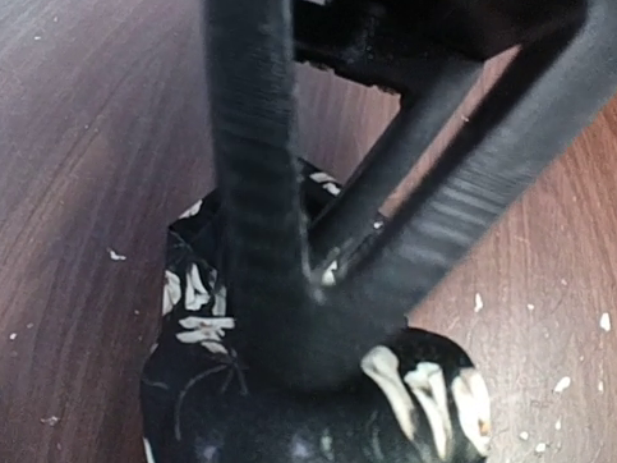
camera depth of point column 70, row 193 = 15.8 cm
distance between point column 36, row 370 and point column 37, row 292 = 3.0 cm
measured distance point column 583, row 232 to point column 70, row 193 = 21.0 cm
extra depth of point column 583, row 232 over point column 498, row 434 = 4.0 cm
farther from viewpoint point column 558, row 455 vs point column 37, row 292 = point column 37, row 292
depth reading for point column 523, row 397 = 11.8 cm
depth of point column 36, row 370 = 11.9 cm
